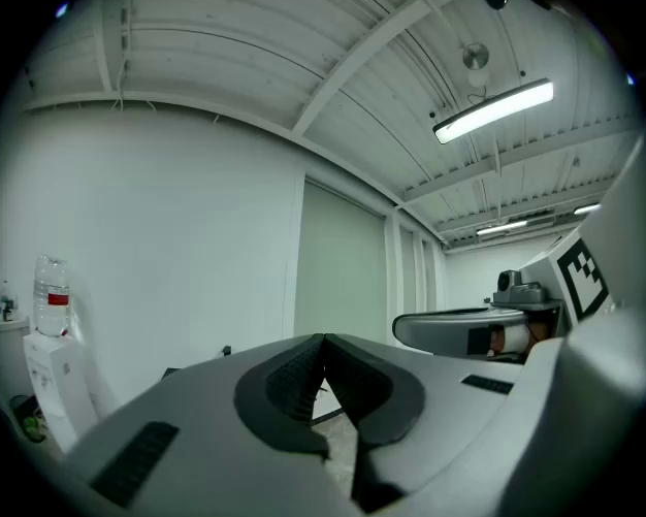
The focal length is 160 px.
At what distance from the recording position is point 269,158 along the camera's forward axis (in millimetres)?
1303

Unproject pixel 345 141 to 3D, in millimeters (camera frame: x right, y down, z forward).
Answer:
(257, -1353, 1552)

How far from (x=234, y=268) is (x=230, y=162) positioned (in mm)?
901

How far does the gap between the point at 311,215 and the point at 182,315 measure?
147.7cm

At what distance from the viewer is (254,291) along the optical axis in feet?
3.490

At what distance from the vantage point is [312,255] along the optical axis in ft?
5.308

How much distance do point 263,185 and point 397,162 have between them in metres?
1.734

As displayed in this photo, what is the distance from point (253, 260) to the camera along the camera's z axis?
1099 millimetres

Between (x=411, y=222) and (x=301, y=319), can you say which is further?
(x=411, y=222)

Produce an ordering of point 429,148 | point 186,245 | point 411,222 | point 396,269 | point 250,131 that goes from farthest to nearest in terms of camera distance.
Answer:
point 411,222 > point 396,269 > point 429,148 > point 250,131 > point 186,245

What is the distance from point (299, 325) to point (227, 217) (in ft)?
3.690

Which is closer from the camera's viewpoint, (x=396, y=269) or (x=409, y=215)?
(x=396, y=269)

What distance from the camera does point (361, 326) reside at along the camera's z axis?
189.3cm

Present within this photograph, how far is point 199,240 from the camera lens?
2.940 feet

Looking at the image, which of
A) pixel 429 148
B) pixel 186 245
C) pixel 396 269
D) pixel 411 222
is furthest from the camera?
pixel 411 222

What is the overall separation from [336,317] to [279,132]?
6.610ft

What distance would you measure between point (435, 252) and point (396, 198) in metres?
2.424

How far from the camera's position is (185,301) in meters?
0.784

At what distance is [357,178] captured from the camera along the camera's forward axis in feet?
6.688

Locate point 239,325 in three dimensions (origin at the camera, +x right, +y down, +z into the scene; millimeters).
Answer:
(-579, 468, 960)

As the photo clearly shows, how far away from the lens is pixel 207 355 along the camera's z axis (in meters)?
0.790

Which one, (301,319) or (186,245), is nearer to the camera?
(186,245)

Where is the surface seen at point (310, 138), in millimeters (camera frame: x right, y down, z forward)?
(-132, -1233, 1370)
